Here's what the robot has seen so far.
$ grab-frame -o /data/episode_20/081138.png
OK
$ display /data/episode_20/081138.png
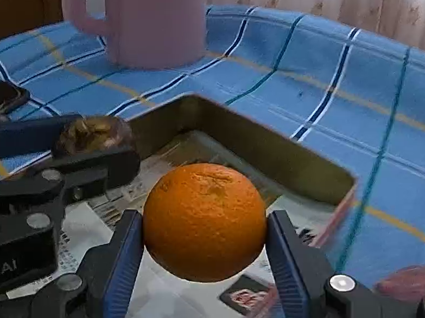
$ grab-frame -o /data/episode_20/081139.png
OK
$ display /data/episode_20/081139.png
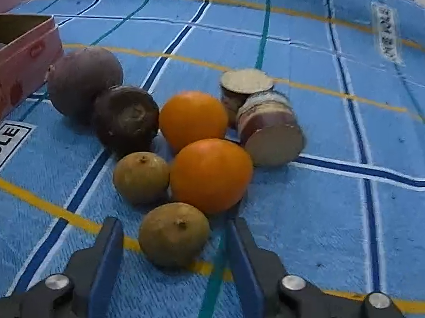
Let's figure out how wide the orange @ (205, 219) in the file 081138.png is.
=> 43 mm.
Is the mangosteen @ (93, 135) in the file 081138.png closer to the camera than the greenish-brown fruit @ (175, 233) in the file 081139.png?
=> Nope.
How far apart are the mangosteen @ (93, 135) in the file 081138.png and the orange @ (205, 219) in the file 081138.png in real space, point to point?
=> 73 mm.
